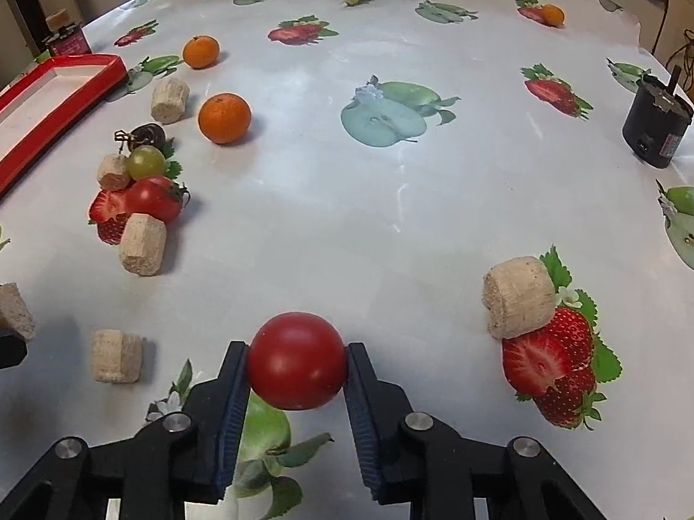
The true width of the red tomato at pixel <296, 365> is 0.030 meters.
In this image, the depth of the red tomato at pixel <296, 365> is roughly 0.104 meters.
The range from the camera to the red-rimmed tray at pixel <39, 106> is 0.348 meters.
